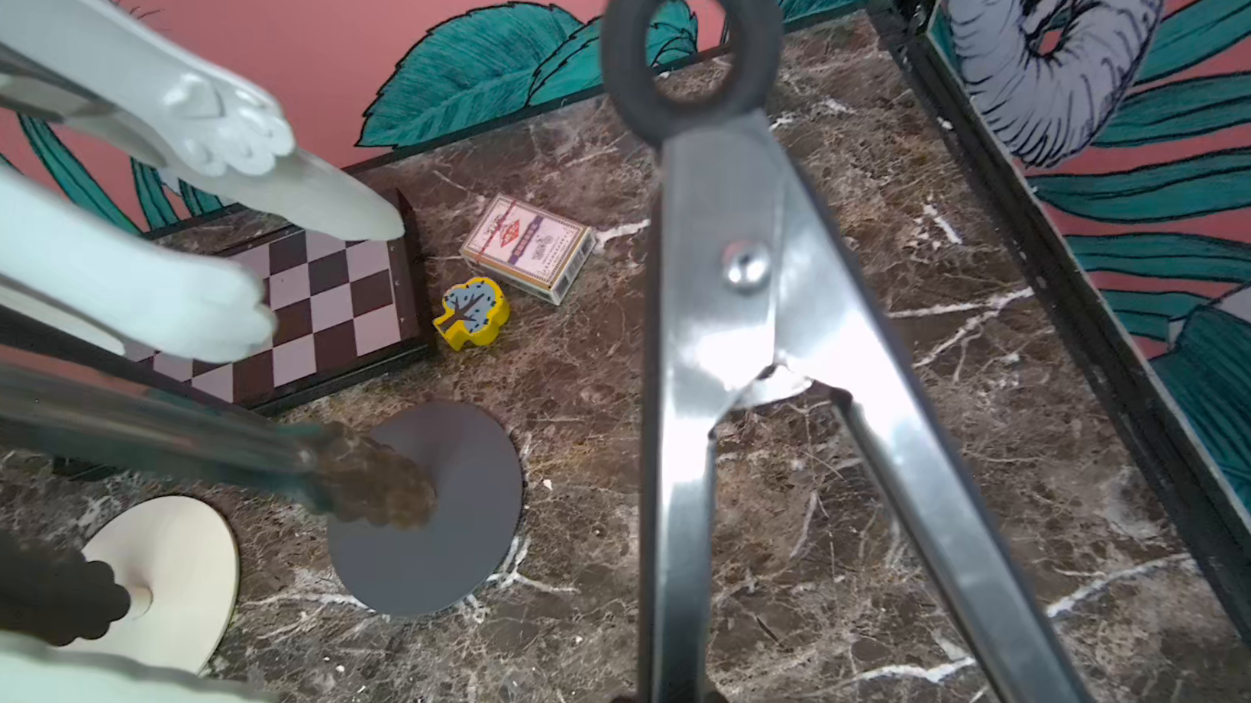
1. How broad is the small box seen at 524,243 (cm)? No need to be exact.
6 cm.
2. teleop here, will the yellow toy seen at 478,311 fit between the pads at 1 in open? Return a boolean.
False
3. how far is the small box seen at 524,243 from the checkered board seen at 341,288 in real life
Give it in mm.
144 mm.
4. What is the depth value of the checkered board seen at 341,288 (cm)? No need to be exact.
40 cm.
